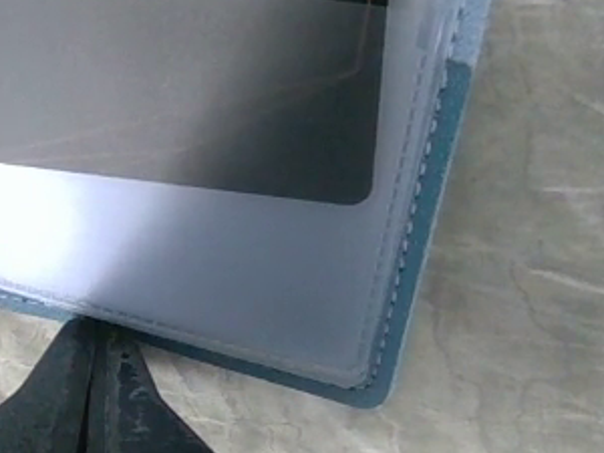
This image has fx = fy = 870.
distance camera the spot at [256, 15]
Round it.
4 in.
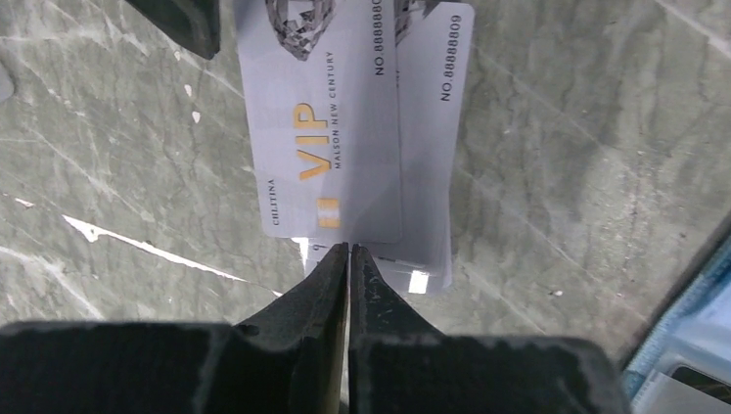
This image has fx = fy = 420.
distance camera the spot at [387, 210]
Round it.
6 in.
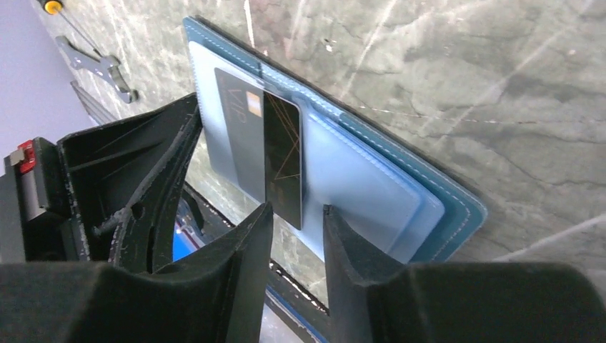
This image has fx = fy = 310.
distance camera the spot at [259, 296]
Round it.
4 in.
